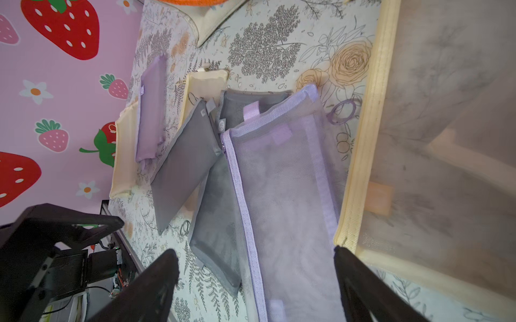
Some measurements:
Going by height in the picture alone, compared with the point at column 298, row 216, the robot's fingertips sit lower.
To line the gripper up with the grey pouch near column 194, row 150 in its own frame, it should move 0.101 meters to the left and 0.034 meters down.
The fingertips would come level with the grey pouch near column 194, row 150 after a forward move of 0.207 meters.
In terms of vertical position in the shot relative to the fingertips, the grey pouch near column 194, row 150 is further up.
